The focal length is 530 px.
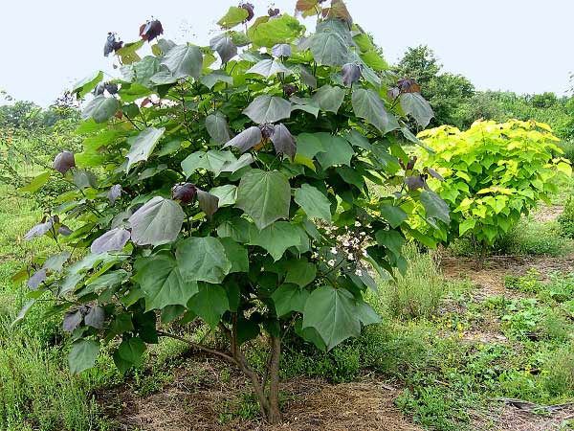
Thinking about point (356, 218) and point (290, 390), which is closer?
point (356, 218)

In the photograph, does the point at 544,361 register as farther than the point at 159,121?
Yes

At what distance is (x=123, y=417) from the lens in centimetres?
254

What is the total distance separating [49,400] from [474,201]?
361 centimetres

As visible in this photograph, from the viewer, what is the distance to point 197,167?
1.56 m

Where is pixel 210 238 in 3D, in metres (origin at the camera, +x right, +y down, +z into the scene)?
(-0.21, 0.06, 1.47)

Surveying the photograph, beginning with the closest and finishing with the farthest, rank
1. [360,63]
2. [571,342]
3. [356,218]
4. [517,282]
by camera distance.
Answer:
1. [360,63]
2. [356,218]
3. [571,342]
4. [517,282]

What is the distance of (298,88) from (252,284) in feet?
2.58

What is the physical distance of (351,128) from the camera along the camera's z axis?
198 cm

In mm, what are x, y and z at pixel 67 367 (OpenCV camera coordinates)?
(-1193, 824, 2859)

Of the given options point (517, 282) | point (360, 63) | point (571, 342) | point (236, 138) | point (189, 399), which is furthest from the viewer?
point (517, 282)

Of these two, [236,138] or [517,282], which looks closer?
[236,138]

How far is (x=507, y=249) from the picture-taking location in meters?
5.54

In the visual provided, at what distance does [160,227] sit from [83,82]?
0.70 meters

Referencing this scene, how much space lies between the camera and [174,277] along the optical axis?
1540mm

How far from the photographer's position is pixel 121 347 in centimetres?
205

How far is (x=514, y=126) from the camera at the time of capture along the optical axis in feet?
17.0

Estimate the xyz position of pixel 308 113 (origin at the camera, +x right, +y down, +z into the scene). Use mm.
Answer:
(77, -365, 1887)

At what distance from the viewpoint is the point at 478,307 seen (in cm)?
405

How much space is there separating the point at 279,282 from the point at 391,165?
0.65 metres

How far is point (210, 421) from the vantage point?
8.09 feet

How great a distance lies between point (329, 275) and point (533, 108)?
21.8 metres

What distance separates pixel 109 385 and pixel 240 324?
109 cm
